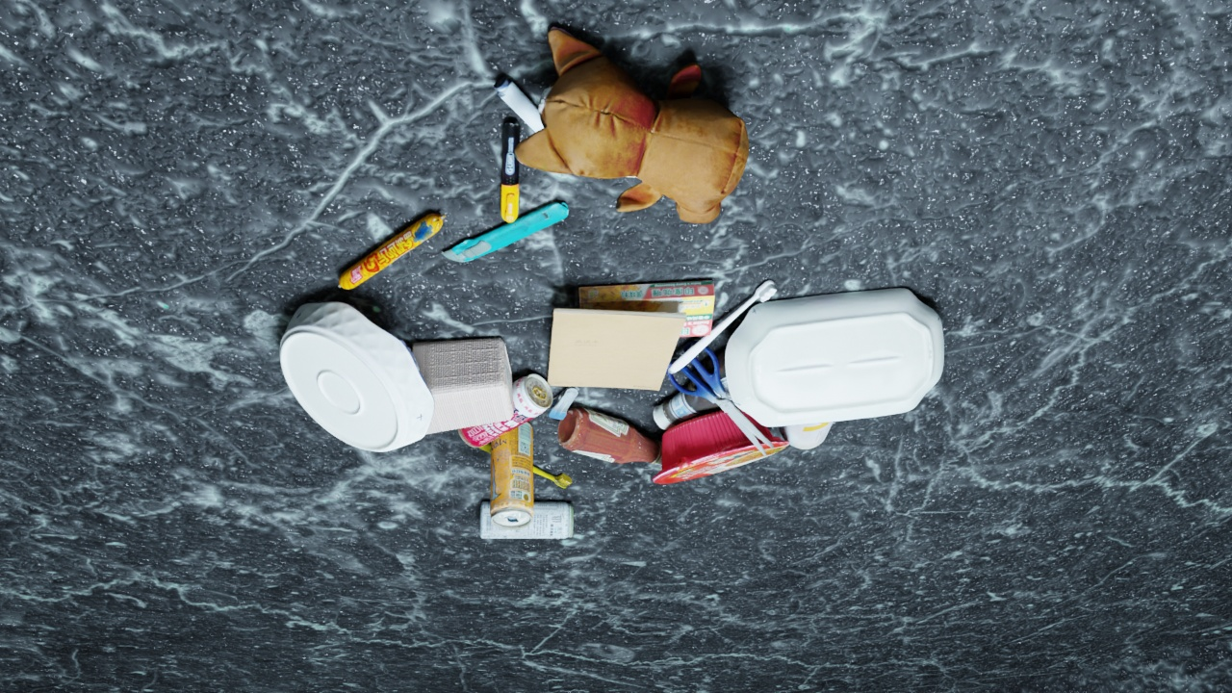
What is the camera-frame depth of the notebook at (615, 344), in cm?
107.4
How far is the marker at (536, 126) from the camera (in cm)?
82.7
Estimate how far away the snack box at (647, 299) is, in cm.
103.8
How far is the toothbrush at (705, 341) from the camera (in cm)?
106.7
